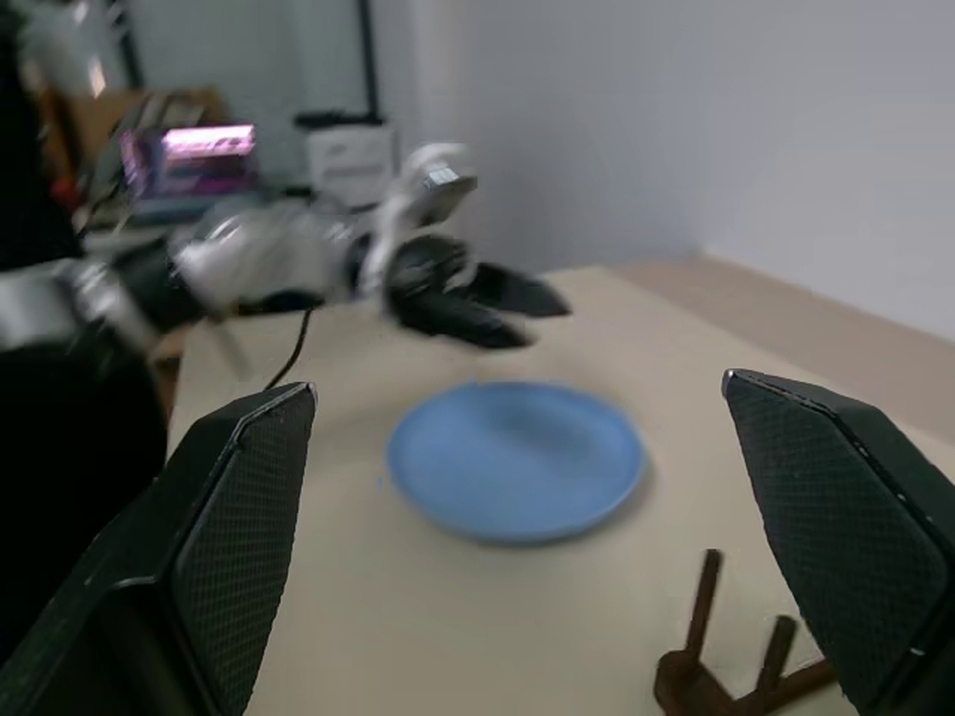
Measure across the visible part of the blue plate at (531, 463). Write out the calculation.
Real size ≈ 17.6 cm
Opposite edges: (390, 463), (643, 463)
Size in the image = 643 − 390 = 253 px
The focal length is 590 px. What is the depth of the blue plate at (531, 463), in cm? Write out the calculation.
Depth = focal length × real size / size in the image = 590 × 17.6 / 253 = 41.0 cm
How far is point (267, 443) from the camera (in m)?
0.080
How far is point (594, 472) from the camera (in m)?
0.415
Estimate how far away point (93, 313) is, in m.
0.371
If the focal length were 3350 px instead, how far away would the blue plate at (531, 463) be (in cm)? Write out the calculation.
Depth = focal length × real size / size in the image = 3350 × 17.6 / 253 = 233.0 cm
